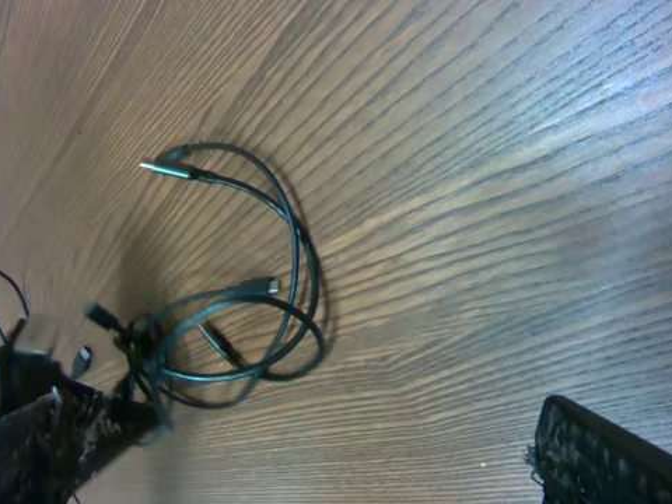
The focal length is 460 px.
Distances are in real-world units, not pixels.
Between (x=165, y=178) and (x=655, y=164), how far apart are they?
30.5 cm

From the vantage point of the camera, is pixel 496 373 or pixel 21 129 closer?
pixel 496 373

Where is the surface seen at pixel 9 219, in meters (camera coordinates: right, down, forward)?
(-0.410, -0.041, 0.548)

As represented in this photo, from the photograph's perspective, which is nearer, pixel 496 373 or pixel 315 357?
pixel 496 373

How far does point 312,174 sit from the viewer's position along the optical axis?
0.264m

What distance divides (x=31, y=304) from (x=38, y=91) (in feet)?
0.898

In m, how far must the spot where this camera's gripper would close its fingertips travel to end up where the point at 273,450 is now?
0.270

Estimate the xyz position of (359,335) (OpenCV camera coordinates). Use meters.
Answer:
(0.013, 0.049, 0.268)

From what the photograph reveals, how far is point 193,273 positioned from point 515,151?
0.813 ft

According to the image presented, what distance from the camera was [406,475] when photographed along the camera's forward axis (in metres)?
0.269

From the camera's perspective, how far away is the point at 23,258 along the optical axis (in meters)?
0.546

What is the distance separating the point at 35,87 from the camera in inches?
17.31

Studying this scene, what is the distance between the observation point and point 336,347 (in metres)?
0.280

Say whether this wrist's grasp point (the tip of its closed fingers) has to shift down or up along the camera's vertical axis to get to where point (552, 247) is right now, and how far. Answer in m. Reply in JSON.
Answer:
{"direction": "up", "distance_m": 0.036}

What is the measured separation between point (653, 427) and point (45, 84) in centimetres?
53.1

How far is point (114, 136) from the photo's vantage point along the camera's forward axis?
37.6 centimetres

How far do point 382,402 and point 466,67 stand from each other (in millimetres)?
185

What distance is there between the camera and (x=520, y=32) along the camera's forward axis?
0.618ft

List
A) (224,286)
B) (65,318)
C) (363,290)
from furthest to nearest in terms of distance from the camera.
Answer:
(65,318) > (224,286) > (363,290)

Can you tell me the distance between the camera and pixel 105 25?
1.150 feet

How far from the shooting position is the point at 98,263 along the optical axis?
435 mm

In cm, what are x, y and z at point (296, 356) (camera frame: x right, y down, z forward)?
(-2.7, 6.9, 30.2)

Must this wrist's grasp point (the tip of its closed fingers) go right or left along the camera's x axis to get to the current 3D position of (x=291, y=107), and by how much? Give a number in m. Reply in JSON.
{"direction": "left", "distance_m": 0.022}

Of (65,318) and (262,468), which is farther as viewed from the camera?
(65,318)

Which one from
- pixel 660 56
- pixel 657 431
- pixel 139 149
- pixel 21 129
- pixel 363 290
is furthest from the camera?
pixel 21 129

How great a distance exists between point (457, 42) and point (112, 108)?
29.2cm

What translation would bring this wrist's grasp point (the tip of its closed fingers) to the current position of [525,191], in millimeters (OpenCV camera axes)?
(86, -61, 105)
